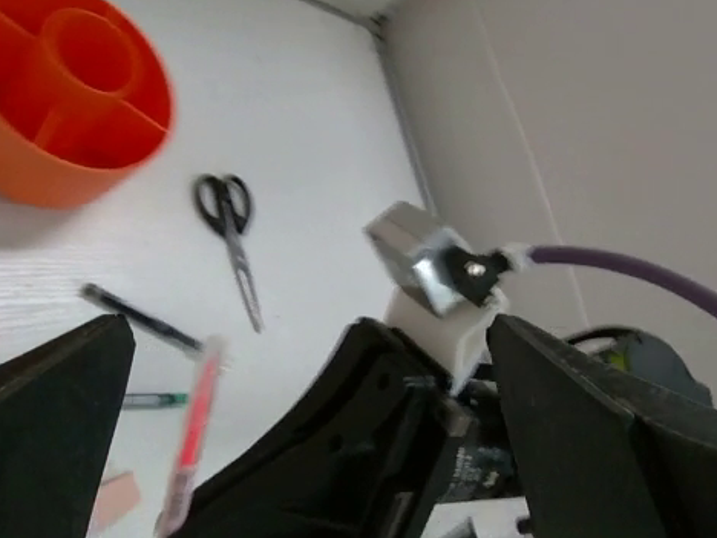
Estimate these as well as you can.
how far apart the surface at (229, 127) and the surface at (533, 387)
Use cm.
about 55.4 centimetres
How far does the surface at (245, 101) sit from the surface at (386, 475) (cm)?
about 50.2 centimetres
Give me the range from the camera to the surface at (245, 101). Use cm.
about 65.2 centimetres
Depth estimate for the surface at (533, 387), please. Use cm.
about 12.2 centimetres
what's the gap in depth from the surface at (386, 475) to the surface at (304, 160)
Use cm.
about 44.6 centimetres
